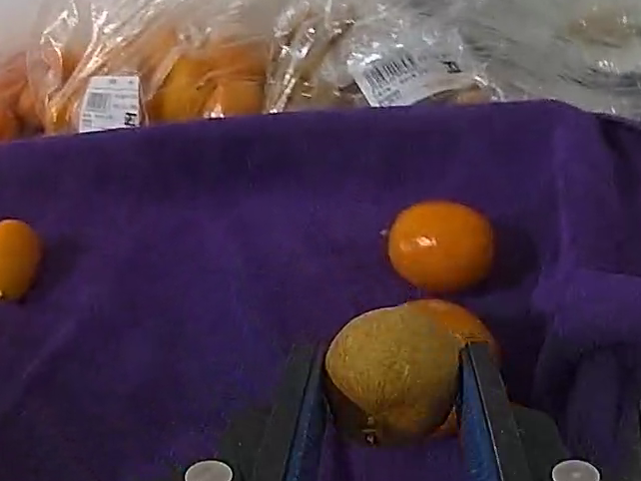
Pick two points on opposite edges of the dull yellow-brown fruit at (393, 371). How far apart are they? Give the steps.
Actual size ≈ 2.6 cm
Endpoints: (387, 307), (400, 443)
Size in pixels = sqrt((400 - 387)^2 + (443 - 307)^2) = 137 px
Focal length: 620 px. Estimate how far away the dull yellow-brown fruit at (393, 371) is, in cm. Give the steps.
Depth = focal length * actual size / size in pixels = 620 * 2.6 / 137 = 11.8 cm
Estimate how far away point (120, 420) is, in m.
0.191
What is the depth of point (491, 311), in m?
0.200
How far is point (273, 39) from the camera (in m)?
0.333
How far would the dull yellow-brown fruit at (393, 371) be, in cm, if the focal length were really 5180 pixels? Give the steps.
Depth = focal length * actual size / size in pixels = 5180 * 2.6 / 137 = 98.3 cm
